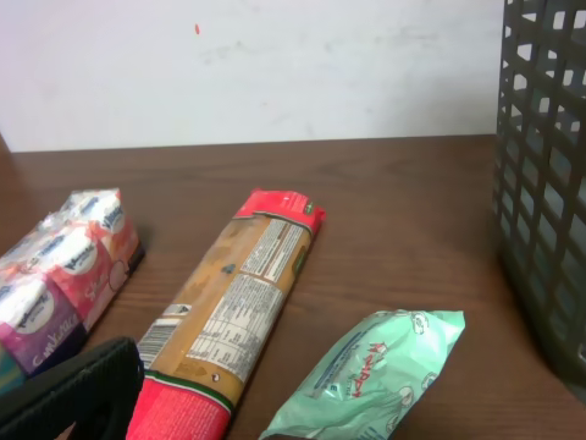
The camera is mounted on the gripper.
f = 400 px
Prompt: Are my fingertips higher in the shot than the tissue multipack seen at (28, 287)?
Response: no

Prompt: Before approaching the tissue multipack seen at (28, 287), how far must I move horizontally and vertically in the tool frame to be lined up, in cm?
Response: left 20.7 cm, then down 8.8 cm

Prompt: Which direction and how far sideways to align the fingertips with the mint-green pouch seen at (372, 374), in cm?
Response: right 2.4 cm

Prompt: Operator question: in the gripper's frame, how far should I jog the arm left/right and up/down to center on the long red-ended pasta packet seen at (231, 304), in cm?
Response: left 7.4 cm, then down 11.4 cm

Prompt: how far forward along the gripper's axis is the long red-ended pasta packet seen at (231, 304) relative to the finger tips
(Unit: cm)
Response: about 16.6 cm

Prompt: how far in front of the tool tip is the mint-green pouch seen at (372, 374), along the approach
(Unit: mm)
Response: about 91 mm

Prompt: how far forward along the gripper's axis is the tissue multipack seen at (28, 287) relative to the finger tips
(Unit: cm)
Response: about 15.0 cm

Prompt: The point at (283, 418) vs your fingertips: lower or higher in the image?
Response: lower

